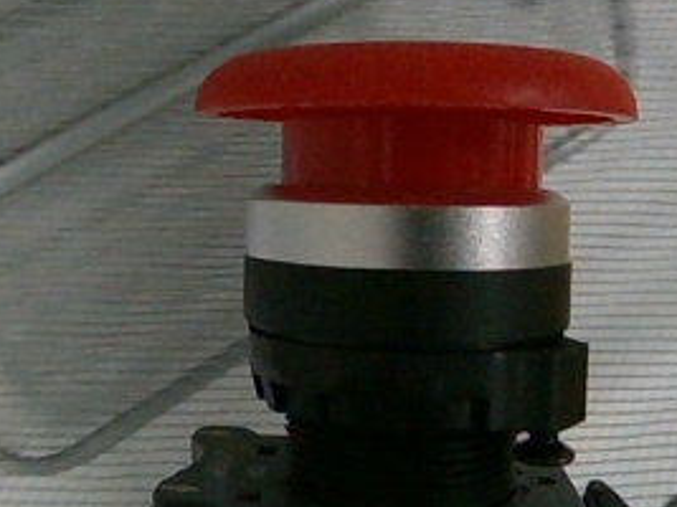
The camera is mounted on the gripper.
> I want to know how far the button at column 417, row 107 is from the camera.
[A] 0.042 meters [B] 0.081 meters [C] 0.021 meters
[B] 0.081 meters
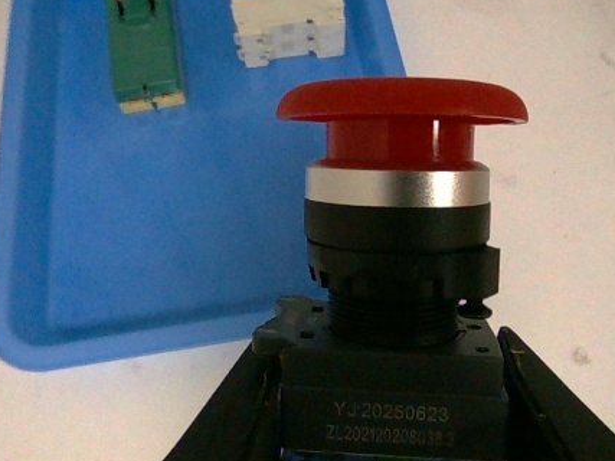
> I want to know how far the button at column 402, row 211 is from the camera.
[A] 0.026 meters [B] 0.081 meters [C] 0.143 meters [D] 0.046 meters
[B] 0.081 meters
